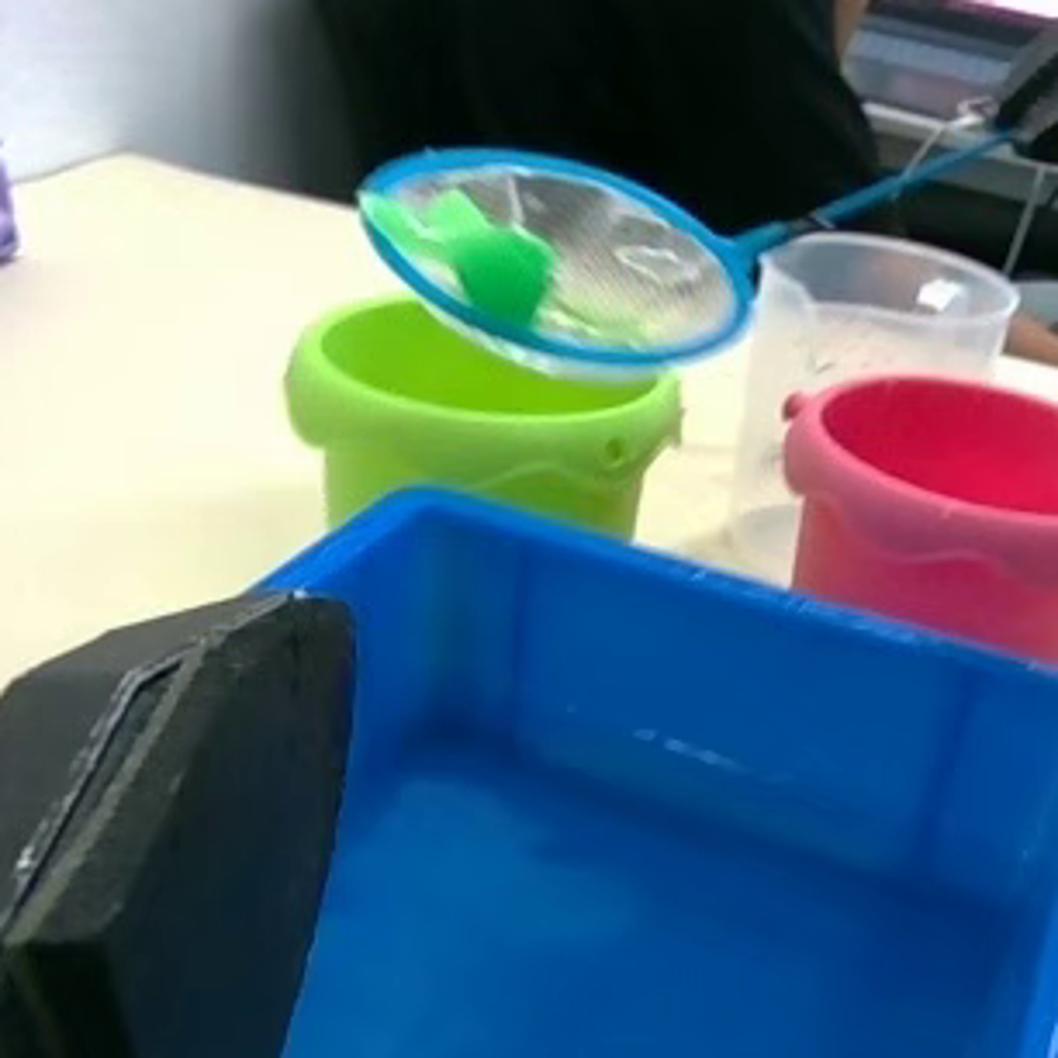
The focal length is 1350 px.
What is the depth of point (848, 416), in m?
0.429
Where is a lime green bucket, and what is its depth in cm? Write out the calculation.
Location: (413, 427)
Edges: (287, 407), (680, 426)
Size in the image = sqrt((680 - 287)**2 + (426 - 407)**2) = 393 px
Real size ~ 11.6 cm
Depth = focal length * real size / size in the image = 1350 * 11.6 / 393 = 39.8 cm
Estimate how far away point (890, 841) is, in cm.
34.7
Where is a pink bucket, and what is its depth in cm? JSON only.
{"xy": [983, 513], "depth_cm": 36.9}
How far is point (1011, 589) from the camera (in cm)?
38.1
